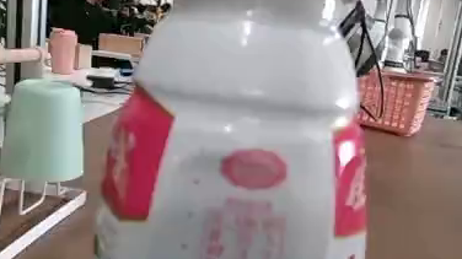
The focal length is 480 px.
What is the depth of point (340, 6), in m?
0.09
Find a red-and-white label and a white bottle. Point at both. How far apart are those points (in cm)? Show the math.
Red-and-white label: pixel (144, 123), depth ≈ 8.5 cm
White bottle: pixel (231, 222), depth ≈ 8.3 cm
Difference in the image plane ≈ 2.3 cm
Depth difference = 8.5 - 8.3 = 0.2 cm
Distance = sqrt(difference in the image plane^2 + depth difference^2) = sqrt(2.3^2 + 0.2^2) = 2.3 cm
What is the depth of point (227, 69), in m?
0.08
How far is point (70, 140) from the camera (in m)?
0.44
